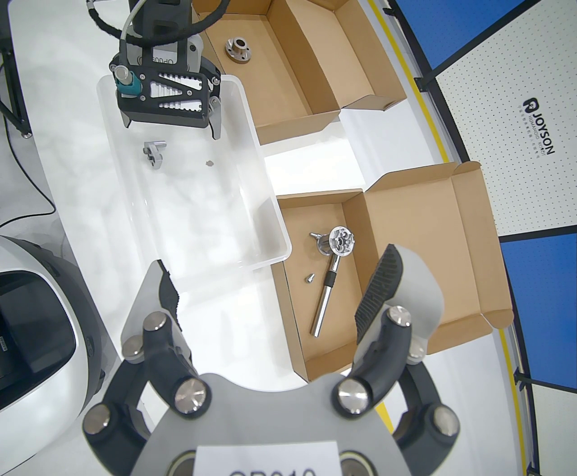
Question: Is the spot at pixel (402, 296) nearer the camera than the flange located at (237, 48), or is it the reverse?
Answer: The spot at pixel (402, 296)

Question: In this picture, how far from the camera is the spot at pixel (437, 157)? No need to be exact.
Answer: 147 cm

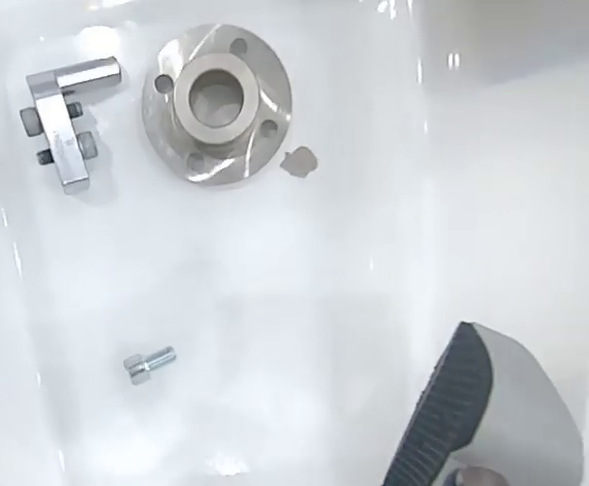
Question: Is the L-shaped silver bracket located at (64, 120) nearer the camera than the spot at pixel (408, 413), or is it the reverse?
Answer: The L-shaped silver bracket located at (64, 120)

Question: In this picture, how far from the camera is the spot at pixel (344, 193)? No need to be exact.
Answer: 21 cm

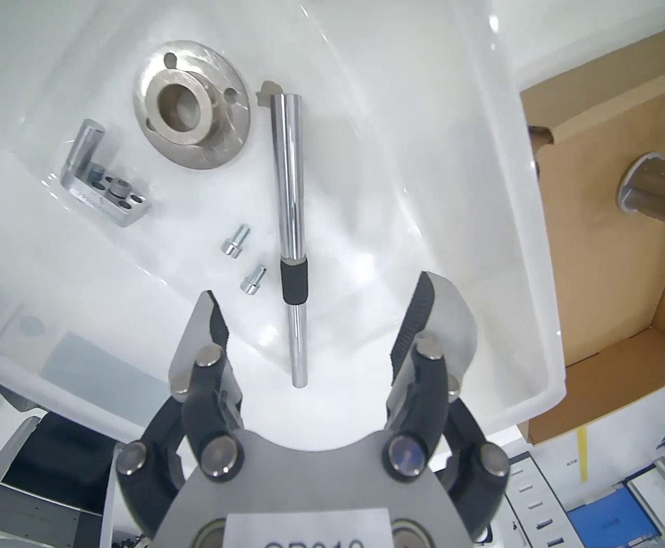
Question: In this picture, how far from the camera is the round flanged disc located at (192, 111)? No need to be exact.
Answer: 12 cm

